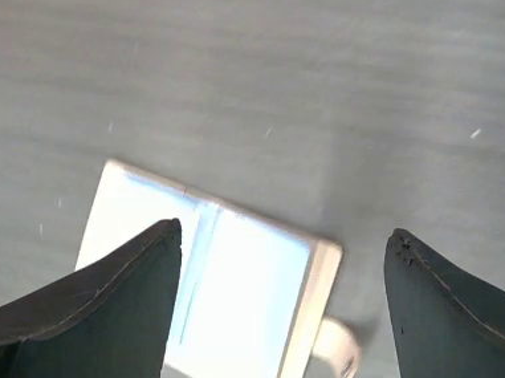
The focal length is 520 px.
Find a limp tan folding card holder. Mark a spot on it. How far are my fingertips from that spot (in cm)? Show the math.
Where the fingertips would meet: at (279, 238), depth ≈ 14.9 cm
Limp tan folding card holder: at (251, 322), depth ≈ 29.3 cm
Forward = object depth - fingertip depth = 29.3 - 14.9 = 14.4 cm
Right of the fingertips ≈ -1.9 cm
Down from the fingertips ≈ 6.5 cm
Straight-line distance = √(forward² + right² + down²) = √(14.4² + (-1.9)² + 6.5²) = 15.9 cm
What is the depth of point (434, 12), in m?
0.272
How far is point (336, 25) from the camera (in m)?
0.287
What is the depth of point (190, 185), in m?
0.311
